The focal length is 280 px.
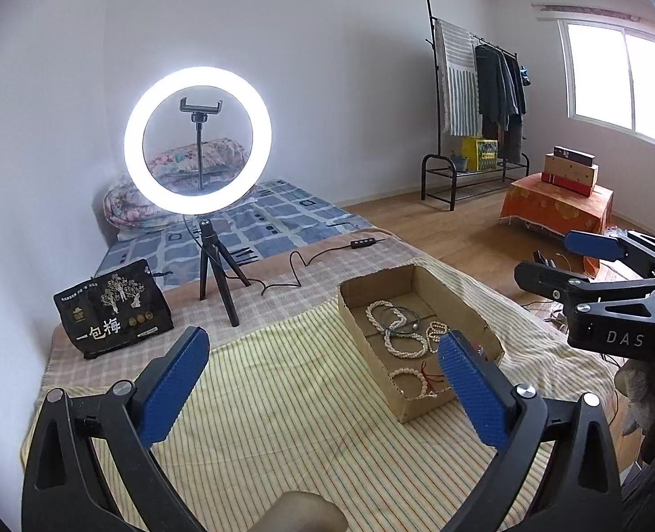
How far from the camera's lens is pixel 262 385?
37.4 cm

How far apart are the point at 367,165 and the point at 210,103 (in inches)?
70.37

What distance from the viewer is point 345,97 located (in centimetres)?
168.9

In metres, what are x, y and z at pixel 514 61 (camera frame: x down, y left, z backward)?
(-1.812, -1.723, -1.545)

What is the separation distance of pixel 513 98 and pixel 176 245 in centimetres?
252.8

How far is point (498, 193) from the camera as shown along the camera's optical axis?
2185 mm

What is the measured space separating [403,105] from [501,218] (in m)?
1.18

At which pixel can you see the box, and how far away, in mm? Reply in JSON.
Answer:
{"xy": [418, 327], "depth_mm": 443}

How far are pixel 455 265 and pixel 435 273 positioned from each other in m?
0.74

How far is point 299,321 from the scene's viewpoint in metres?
0.49

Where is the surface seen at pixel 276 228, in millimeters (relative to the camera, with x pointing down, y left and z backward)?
(-130, 180, -956)

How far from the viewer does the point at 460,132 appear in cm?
177.5

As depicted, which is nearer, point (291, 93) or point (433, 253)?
point (433, 253)

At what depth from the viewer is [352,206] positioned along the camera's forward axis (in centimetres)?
204.9

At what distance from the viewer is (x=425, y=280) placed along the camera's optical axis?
1.628ft

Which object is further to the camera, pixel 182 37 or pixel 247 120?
pixel 182 37

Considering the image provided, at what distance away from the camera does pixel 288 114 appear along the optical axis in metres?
1.58

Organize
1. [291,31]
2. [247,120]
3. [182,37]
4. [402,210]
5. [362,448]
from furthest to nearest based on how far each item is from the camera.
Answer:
[402,210], [291,31], [182,37], [247,120], [362,448]
